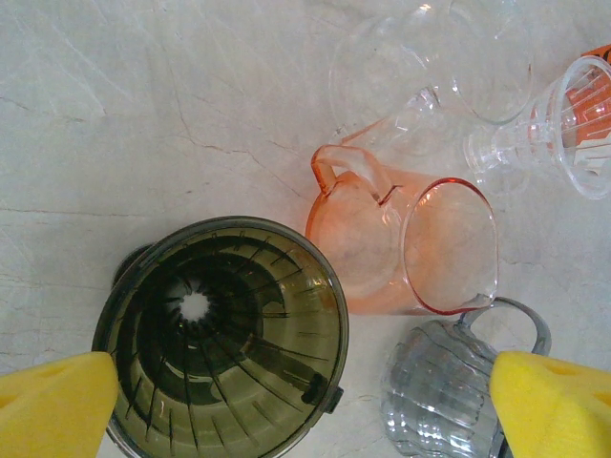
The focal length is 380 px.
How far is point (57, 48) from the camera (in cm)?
18.7
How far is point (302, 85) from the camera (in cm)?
25.3
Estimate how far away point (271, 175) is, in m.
0.244
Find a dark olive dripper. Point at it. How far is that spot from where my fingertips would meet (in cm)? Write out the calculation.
Where the fingertips would meet: pixel (303, 371), depth ≈ 9.3 cm
Dark olive dripper: pixel (225, 334), depth ≈ 21.3 cm
Ahead = object depth - fingertip depth = 21.3 - 9.3 = 12.0 cm
Right of the fingertips ≈ -4.3 cm
Down from the fingertips ≈ 2.4 cm
Distance = √(ahead² + right² + down²) = √(12.0² + (-4.3)² + 2.4²) = 13.0 cm
